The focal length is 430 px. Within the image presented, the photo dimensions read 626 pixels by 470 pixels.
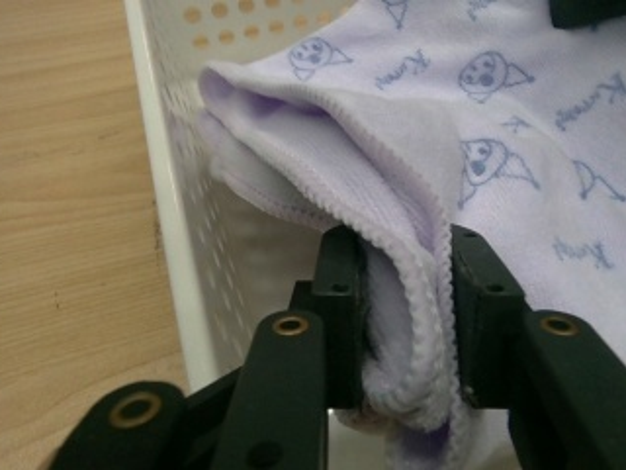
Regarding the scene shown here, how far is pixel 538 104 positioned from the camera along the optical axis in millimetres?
156

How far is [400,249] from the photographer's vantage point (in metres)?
0.09

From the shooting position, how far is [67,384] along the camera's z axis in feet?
0.56

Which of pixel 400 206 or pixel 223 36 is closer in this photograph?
pixel 400 206

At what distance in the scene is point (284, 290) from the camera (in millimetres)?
185

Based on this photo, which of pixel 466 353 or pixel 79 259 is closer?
pixel 466 353

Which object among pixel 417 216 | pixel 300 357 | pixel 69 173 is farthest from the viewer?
pixel 69 173

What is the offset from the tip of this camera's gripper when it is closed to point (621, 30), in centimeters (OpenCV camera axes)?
(9.6, -8.6, 3.8)

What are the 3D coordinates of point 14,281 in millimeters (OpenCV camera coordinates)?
(-130, 20, 198)

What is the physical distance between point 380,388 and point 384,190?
44 millimetres

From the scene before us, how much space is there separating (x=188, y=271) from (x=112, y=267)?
11.4 centimetres

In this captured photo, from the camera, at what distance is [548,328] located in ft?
0.22

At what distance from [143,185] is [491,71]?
0.565 feet

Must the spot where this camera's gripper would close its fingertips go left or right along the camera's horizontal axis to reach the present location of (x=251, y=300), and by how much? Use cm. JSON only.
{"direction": "left", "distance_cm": 4.6}

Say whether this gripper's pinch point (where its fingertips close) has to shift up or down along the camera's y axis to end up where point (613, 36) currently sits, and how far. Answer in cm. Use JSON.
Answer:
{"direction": "up", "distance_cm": 8.4}

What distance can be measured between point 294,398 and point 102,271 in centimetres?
16.8

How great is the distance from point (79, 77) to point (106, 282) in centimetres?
15.2

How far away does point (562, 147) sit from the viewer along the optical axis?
0.492ft

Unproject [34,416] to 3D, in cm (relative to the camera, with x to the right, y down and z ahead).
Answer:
(-10.2, 6.7, 16.6)

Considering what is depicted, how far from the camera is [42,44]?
0.29 meters

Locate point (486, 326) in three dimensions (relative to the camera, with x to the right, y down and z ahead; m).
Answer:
(0.031, 0.016, 0.074)

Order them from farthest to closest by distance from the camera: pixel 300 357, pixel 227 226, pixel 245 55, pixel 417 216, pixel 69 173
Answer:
1. pixel 245 55
2. pixel 69 173
3. pixel 227 226
4. pixel 417 216
5. pixel 300 357

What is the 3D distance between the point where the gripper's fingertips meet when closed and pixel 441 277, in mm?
25

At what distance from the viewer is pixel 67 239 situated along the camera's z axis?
20.8 centimetres

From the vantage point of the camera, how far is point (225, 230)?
196 mm

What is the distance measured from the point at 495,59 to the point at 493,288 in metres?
0.12

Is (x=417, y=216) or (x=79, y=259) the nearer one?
(x=417, y=216)
